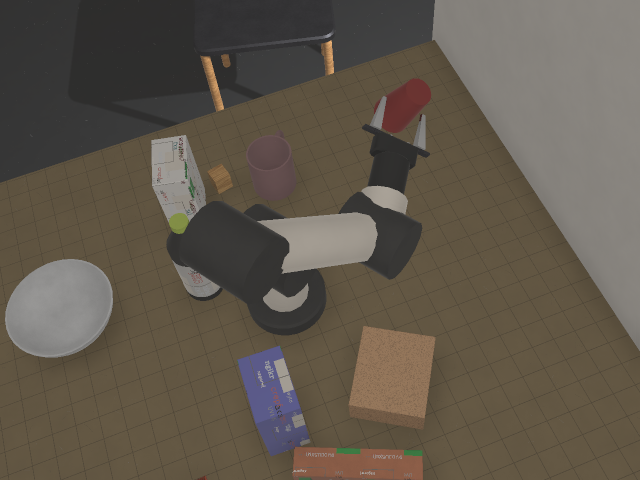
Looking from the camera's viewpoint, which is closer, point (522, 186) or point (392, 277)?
point (392, 277)

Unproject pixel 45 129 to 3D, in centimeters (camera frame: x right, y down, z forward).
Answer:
(-101.5, -40.9, 276.3)

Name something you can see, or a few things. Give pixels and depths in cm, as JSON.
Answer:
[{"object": "box", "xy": [392, 377], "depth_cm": 114.9}]

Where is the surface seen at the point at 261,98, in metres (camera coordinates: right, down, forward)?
(-0.121, -0.293, 1.545)

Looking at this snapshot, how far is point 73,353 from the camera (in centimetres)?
123.3

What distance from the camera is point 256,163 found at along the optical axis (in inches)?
55.67

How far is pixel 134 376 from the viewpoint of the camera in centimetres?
124.4

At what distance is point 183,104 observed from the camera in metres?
2.778

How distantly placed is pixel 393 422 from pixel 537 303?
1.062 feet

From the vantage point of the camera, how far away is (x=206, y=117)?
152.9 centimetres

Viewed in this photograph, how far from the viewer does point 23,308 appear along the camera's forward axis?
1.288 meters

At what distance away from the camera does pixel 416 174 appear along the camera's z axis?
141.7cm

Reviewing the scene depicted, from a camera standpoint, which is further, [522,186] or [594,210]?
[522,186]

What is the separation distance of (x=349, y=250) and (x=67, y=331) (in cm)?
52.7

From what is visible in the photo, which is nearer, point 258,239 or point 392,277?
point 258,239

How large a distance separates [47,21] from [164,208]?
2135 mm

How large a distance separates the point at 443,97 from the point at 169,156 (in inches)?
22.76

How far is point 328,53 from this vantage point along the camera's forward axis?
2327 millimetres
